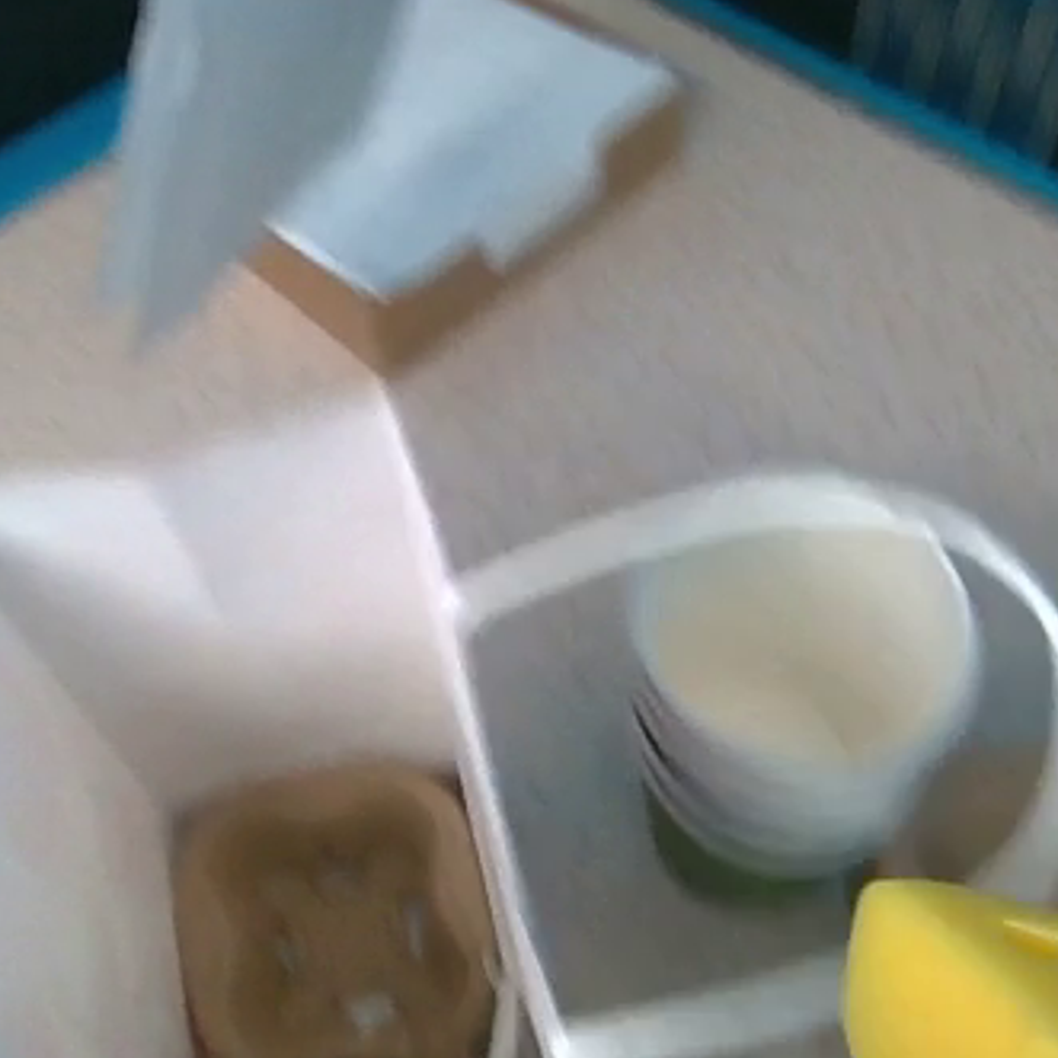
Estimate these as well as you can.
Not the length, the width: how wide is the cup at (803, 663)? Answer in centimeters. 8.8 cm
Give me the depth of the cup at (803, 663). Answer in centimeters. 34.2 cm
